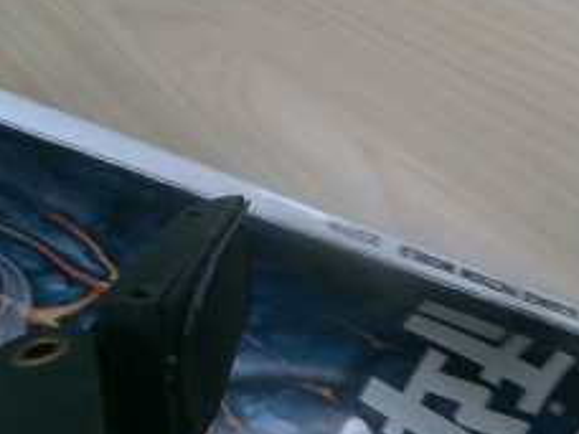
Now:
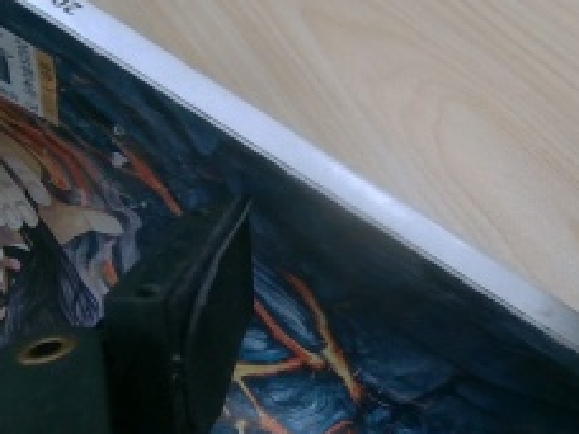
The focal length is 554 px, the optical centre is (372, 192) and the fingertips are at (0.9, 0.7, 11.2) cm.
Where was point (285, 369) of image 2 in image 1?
[87, 303]
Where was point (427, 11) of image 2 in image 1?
out of view
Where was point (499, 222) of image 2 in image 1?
[304, 161]
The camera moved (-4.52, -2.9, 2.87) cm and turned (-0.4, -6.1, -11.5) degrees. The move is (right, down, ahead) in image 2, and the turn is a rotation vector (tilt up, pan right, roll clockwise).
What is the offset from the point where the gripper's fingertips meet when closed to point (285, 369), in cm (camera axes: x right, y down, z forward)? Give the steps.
In image 1: (87, 303)
Lens distortion: small
Corrected for the turn = (87, 303) rotated by (0.4, 6.1, 11.5) degrees = (143, 243)
Shift in x = 143 - 285 = -142 px
Pixels from centre = 143 - 372 = -229 px
Depth = (focal length × move right - pixels from centre × move ahead) / shift = (554 × (-4.52) - (-229) × 2.87) / (-142) = (-2504.08 - (-657.23)) / (-142) = -1846.85 / (-142) = 13.0 cm
Right of the camera = (x - centre x) × depth / focal length = (285 - 372) × 13.0 / 554 = -2.0 cm
Down from the camera = (y - centre y) × depth / focal length = (369 - 192) × 13.0 / 554 = 4.2 cm
From the fingertips = (right, down, depth) - fingertips = (-2.0, 4.2, 13.0) - (0.9, 0.7, 11.2) = (-2.9, 3.5, 1.8) cm
Is that point where the fingertips would close? no
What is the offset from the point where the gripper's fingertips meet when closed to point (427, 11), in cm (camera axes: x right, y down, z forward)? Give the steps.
In image 1: out of view, so can't triangulate
Depth ≈ 25.0 cm
Right of the camera = (x - centre x) × depth / focal length = (427 - 372) × 25.0 / 554 = 2.5 cm
Down from the camera = (y - centre y) × depth / focal length = (11 - 192) × 25.0 / 554 = -8.2 cm
From the fingertips = (right, down, depth) - fingertips = (2.5, -8.2, 25.0) - (0.9, 0.7, 11.2) = (1.6, -8.9, 13.8) cm
Is that point where the fingertips would close? no
